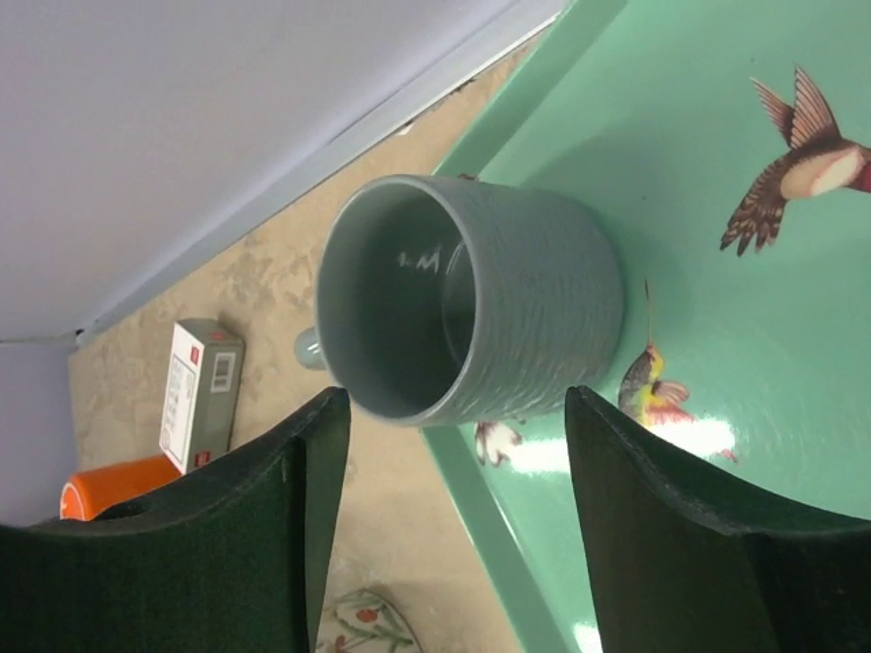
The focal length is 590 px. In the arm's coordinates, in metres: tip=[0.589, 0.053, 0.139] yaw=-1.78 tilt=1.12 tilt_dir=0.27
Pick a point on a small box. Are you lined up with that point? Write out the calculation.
Small box: at (200, 395)
Going straight down, the gripper lands at: (659, 379)
Error right in the image: about -0.347 m
Error up in the image: about -0.023 m
Image right, in the arm's axes = (cos(yaw), sin(yaw)) = (cos(-1.78), sin(-1.78)) = (-0.208, -0.978)
Image up, in the arm's axes = (-sin(yaw), cos(yaw)) = (0.978, -0.208)
Move = error right * image right + error up * image up = -0.347 * (-0.208, -0.978) + (-0.023) * (0.978, -0.208) = (0.050, 0.344) m
New position = tip + move = (0.589, 0.053) + (0.050, 0.344) = (0.639, 0.397) m
Length of the move = sqrt(0.050^2 + 0.344^2) = 0.348 m
Lined up (within 0.02 m)? 0.348 >= 0.02, so no
